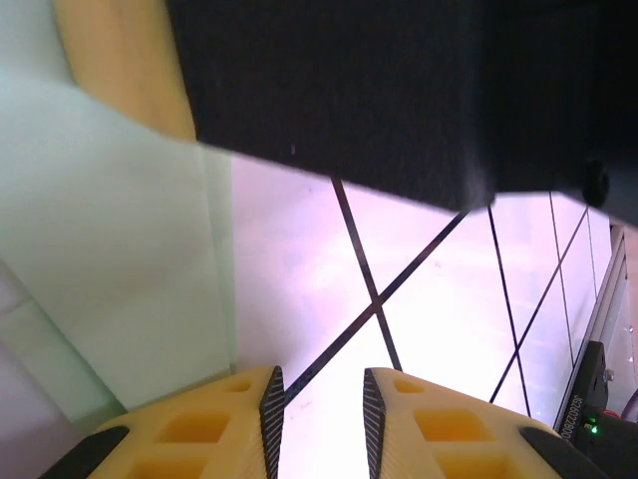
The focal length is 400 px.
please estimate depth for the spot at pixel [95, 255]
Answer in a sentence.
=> I'd say 72 mm.
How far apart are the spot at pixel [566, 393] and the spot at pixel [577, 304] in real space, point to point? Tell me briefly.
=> About 74 mm.
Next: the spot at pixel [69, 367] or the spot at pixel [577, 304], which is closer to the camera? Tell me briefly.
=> the spot at pixel [69, 367]
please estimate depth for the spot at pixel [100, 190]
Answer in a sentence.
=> The depth is 73 mm.
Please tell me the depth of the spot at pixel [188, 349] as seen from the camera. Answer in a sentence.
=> I'd estimate 85 mm.
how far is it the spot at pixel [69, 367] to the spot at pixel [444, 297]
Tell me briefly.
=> Just about 136 mm.
